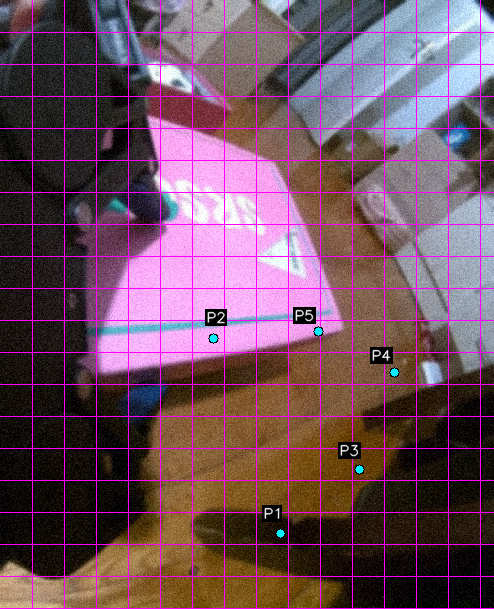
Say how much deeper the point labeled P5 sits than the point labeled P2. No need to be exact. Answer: by 5 cm
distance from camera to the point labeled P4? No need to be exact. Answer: I'd estimate 54 cm.
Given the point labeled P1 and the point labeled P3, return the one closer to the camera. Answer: The point labeled P1 is closer.
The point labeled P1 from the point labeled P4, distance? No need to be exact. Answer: approx 56 cm
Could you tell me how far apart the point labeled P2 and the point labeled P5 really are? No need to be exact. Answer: About 9 cm apart.
